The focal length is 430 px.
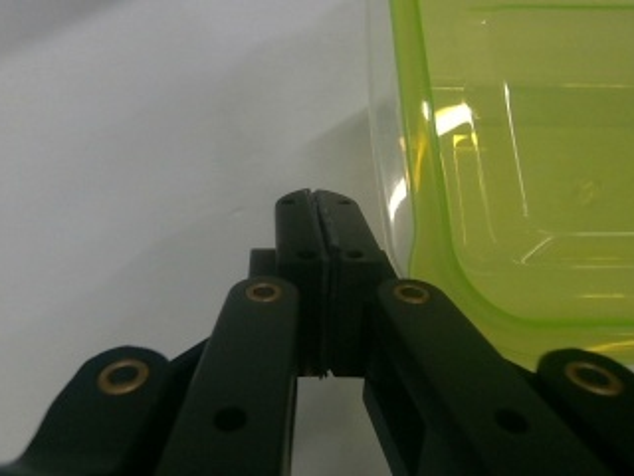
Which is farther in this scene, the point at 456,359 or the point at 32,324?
the point at 32,324

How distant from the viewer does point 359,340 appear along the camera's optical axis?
0.288 ft

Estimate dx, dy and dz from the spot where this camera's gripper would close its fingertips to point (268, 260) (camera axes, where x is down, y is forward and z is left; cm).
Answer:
(0.3, -1.8, 1.2)

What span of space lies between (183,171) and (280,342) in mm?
124

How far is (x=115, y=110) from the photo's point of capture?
17.7cm

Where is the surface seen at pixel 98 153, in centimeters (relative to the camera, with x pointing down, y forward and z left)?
(-3.5, 17.0, 9.0)

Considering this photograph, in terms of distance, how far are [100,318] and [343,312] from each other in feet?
0.352

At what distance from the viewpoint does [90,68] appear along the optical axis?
0.182m

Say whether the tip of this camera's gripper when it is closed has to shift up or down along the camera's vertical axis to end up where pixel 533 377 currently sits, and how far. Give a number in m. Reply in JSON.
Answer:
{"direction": "down", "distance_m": 0.019}

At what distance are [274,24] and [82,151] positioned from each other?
10.5 centimetres

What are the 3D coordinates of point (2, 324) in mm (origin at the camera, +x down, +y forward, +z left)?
(31, 146, 114)

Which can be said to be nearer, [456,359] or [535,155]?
[456,359]

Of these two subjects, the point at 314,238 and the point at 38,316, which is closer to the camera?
the point at 314,238

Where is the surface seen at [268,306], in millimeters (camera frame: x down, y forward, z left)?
(12, 76, 9)

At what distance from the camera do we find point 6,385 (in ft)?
0.461

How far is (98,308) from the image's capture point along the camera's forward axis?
152 mm

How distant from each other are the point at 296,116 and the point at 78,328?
12.1 cm

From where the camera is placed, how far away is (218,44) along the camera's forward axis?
7.61 inches

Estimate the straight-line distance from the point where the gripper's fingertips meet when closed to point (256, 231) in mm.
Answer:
62

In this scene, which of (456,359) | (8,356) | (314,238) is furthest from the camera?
(8,356)

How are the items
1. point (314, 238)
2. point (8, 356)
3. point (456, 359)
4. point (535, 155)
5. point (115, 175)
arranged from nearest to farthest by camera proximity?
point (456, 359), point (314, 238), point (8, 356), point (115, 175), point (535, 155)

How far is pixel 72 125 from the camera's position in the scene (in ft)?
0.565

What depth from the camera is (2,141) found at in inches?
6.56

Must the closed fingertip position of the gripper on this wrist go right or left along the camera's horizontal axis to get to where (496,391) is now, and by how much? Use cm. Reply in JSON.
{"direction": "right", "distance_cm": 2.3}

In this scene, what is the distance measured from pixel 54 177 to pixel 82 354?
0.072 metres

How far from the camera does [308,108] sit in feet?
0.620

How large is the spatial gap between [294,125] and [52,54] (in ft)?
0.369
